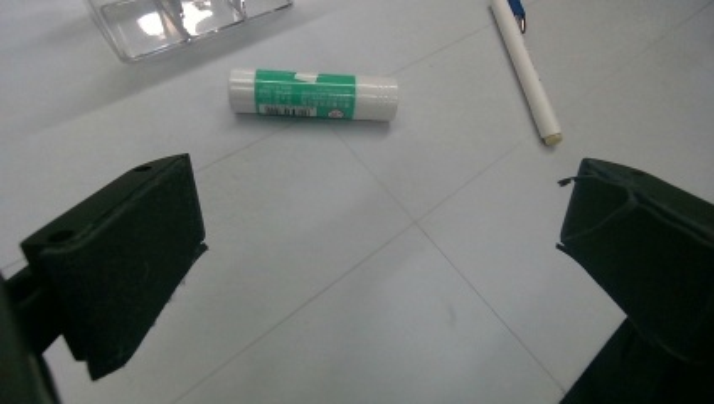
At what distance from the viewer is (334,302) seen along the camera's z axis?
17.1cm

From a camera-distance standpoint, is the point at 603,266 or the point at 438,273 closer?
the point at 603,266

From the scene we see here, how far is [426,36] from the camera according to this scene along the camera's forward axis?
27.1cm

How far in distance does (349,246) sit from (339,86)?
0.296 feet

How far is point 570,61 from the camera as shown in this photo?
28.1cm

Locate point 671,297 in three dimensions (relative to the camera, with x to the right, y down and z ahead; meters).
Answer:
(0.054, 0.017, 0.062)

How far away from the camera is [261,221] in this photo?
18.5 cm

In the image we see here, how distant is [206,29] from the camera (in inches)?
9.61

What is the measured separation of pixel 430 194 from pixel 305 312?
9.4 centimetres

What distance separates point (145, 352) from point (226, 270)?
0.045 metres

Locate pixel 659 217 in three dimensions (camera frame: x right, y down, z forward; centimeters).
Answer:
(5.3, 0.3, 6.4)

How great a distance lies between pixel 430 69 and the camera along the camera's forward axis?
0.255 meters

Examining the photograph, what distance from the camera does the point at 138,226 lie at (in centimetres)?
6.7

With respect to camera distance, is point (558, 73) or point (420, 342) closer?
point (420, 342)

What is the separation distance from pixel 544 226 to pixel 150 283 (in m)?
0.202

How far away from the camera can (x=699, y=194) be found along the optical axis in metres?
0.236

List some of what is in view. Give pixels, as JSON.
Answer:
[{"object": "clear plastic organizer", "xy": [181, 19]}]

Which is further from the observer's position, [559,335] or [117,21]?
[117,21]
